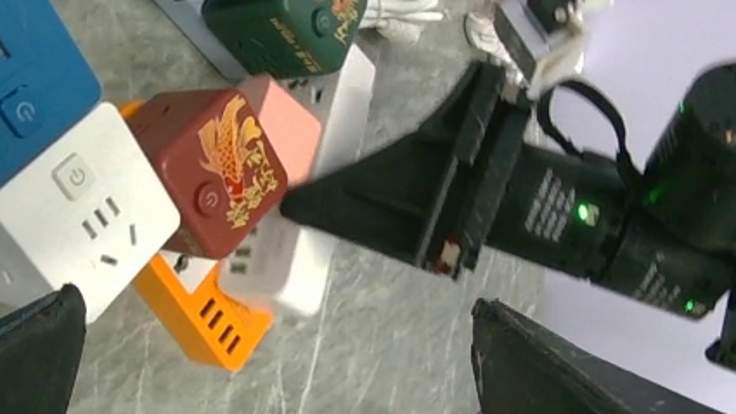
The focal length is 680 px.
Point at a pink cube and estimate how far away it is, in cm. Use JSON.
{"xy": [291, 129], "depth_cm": 33.7}
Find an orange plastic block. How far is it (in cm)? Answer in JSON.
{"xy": [219, 333], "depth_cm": 37.0}
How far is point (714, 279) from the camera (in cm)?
29.3
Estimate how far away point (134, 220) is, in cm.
25.1
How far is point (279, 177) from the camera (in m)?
0.306
